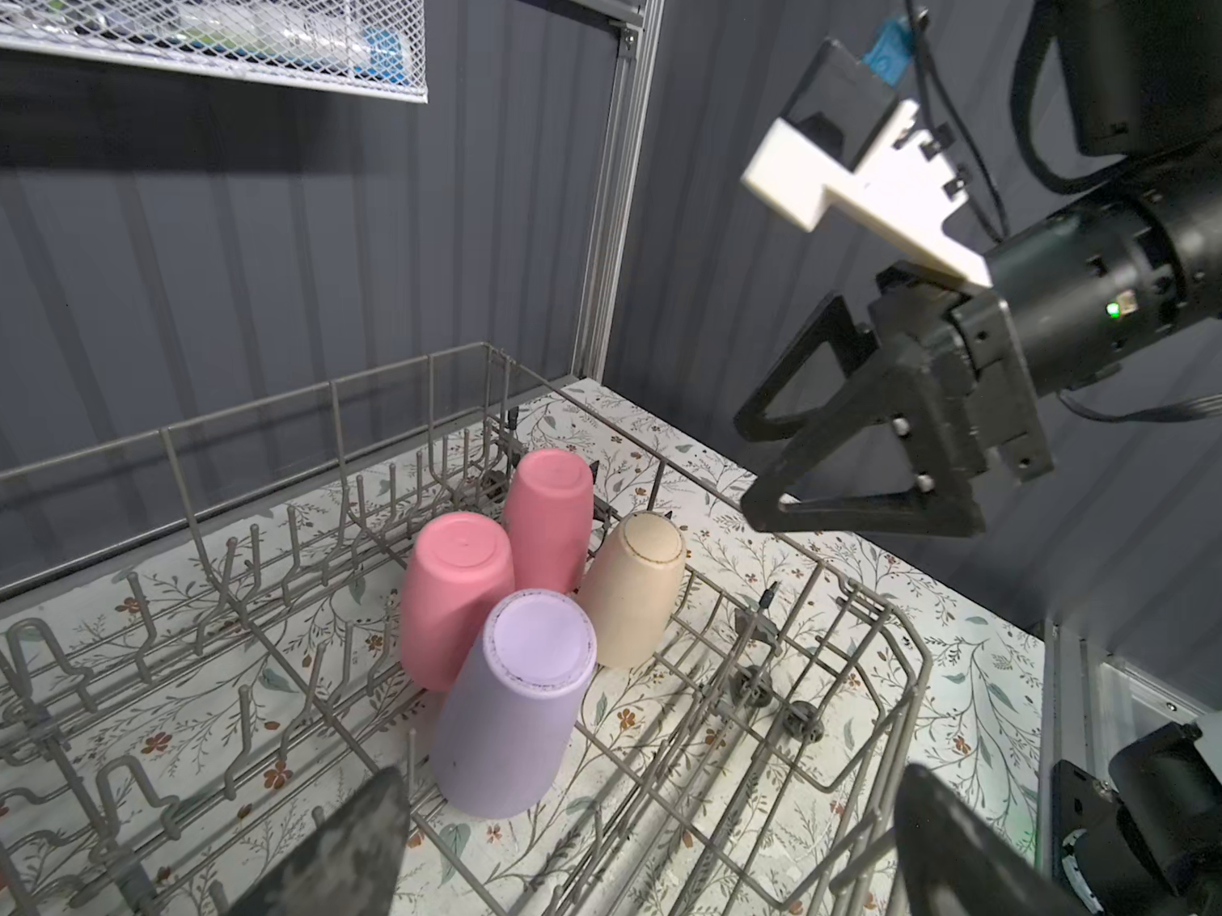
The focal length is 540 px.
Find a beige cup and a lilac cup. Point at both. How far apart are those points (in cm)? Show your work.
Beige cup: at (630, 588), depth ≈ 38.8 cm
Lilac cup: at (512, 705), depth ≈ 27.1 cm
Offset across the image ≈ 6.4 cm
Depth offset = 38.8 − 27.1 = 11.7 cm
Total distance = √(offset across the image² + depth offset²) = √(6.4² + 11.7²) = 13.3 cm
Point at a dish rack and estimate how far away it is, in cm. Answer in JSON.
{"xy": [21, 793], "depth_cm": 32.1}
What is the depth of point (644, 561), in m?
0.378
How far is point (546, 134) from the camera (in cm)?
65.0
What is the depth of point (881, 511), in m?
0.192
